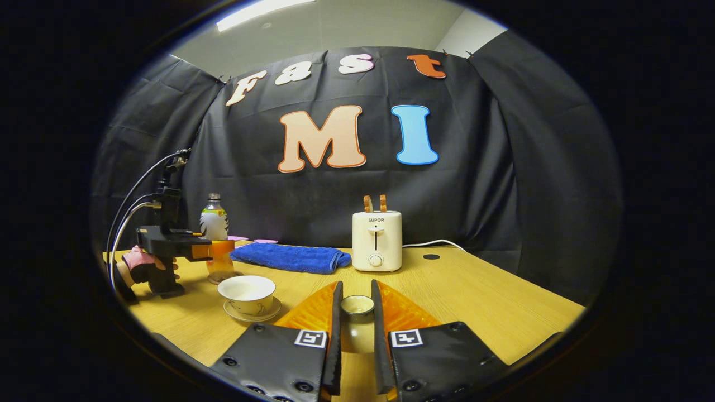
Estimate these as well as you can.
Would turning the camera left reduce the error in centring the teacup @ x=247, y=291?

Yes

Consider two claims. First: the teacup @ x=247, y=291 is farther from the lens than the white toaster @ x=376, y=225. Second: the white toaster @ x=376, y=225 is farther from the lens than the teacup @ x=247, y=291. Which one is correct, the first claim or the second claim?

The second claim

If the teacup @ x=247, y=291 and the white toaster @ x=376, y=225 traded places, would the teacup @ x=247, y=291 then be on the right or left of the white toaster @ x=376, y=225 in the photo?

Right

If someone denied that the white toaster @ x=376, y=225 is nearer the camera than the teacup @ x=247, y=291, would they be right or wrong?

Right

